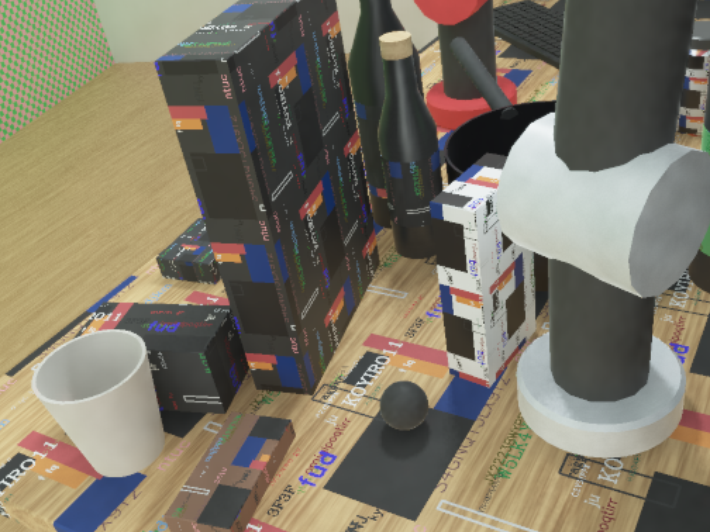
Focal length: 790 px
Can you tell how far the box at pixel (481, 276) is from the camera?

Approximately 598 millimetres.

Where along the depth axis is the bottle at pixel (407, 151), counting from the camera?

Approximately 774 millimetres.

Between the cup at pixel (113, 415) and the spot at (693, 90), which is further from where the shot was taken?

The spot at (693, 90).

Judging from the image, how far is the spot at (482, 251) from the box at pixel (481, 276)?

Approximately 21 millimetres.

Need to know the nearer one: the spot at (420, 211) or the spot at (585, 494).

The spot at (585, 494).

Estimate how far from the lens the spot at (133, 306) is.

Approximately 724 millimetres.

